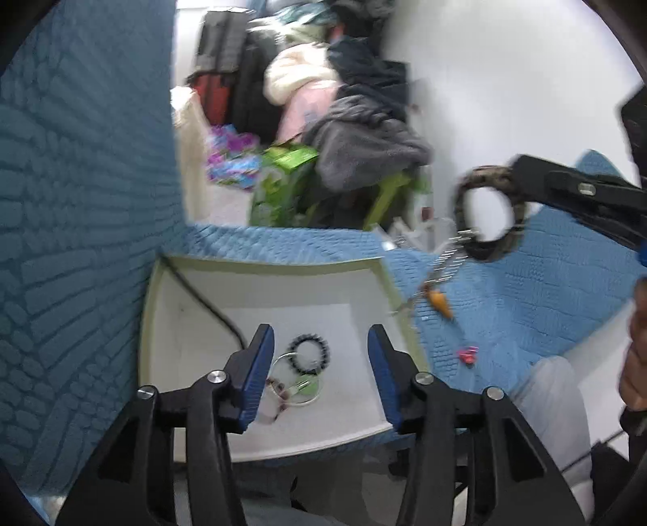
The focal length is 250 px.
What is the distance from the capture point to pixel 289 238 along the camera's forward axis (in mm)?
409

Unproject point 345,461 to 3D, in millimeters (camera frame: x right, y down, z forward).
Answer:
(73, 547, 543)

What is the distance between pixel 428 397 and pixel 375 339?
42mm

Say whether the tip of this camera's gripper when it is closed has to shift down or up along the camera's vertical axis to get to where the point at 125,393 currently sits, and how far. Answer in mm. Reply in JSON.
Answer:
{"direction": "down", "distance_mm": 52}

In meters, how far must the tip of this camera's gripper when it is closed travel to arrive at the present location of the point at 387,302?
0.158

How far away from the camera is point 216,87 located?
3.315 ft

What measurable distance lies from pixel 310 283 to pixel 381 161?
502 mm

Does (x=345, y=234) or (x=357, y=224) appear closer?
(x=345, y=234)

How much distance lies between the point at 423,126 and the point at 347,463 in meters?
1.238

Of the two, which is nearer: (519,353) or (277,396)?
(277,396)

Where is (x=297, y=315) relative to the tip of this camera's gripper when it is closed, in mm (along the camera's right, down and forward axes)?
(-29, 29, 192)

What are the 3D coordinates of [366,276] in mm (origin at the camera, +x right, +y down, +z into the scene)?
(55, 11, 293)

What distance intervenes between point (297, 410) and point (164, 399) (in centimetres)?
21.7

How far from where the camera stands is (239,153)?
3.763 ft

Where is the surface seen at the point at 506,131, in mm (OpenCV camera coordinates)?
(589, -427, 532)

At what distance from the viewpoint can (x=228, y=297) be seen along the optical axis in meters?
0.272

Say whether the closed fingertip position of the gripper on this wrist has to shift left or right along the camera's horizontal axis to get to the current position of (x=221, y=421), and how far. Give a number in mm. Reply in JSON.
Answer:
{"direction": "left", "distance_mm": 30}

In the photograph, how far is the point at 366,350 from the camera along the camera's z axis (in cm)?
31.9

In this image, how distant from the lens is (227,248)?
359 millimetres

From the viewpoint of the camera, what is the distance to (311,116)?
2.777 feet

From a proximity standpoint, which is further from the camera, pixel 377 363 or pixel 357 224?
pixel 357 224

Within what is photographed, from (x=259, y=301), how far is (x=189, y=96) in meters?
0.519

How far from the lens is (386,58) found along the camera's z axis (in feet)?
3.138

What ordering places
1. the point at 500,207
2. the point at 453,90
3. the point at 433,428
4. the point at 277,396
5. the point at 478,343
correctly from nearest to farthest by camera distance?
1. the point at 433,428
2. the point at 277,396
3. the point at 478,343
4. the point at 500,207
5. the point at 453,90

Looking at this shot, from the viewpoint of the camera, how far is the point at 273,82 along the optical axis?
886 mm

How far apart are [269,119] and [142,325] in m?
1.326

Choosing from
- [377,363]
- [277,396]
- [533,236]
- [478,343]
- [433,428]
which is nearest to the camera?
[433,428]
